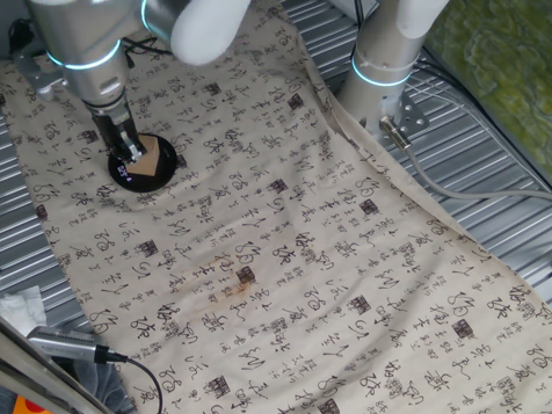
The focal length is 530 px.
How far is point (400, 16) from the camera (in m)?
0.92
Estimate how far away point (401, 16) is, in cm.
91.6
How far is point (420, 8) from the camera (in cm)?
89.5
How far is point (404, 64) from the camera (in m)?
1.03
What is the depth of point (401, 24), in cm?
93.6
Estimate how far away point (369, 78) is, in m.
1.08
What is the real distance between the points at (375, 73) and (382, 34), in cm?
9.5
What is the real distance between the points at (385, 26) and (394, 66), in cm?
9.5
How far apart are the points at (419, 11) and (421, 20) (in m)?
0.03
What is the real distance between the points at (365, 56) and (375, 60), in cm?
2.2
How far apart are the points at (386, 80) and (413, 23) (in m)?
0.15
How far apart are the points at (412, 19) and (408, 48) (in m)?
0.08
